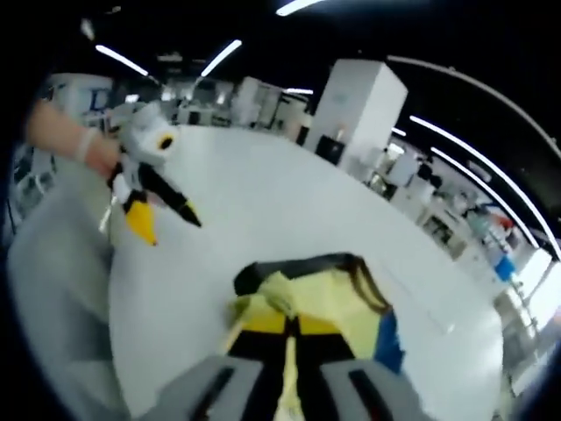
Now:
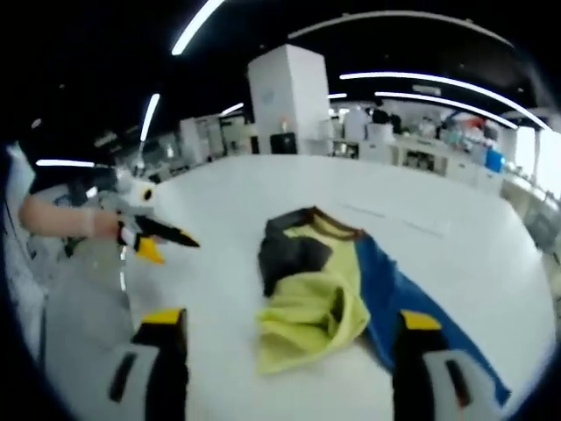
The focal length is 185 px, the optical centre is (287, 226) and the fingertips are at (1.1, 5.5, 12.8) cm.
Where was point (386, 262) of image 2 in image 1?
[397, 350]
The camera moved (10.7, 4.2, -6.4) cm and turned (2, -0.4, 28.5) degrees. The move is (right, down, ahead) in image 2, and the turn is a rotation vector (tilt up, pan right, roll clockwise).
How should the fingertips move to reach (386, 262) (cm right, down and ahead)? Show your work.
Match in image 1: (397, 350)
Lens distortion: too large to triangulate
Depth by eye ≈ 28.4 cm
Right of the camera ≈ 17.0 cm
Down from the camera ≈ 6.3 cm
From the fingertips = (right, down, depth) - fingertips = (17.0, 6.3, 28.4) - (1.1, 5.5, 12.8) = (15.9, 0.8, 15.6) cm
Would closing now pinch that exact spot? no
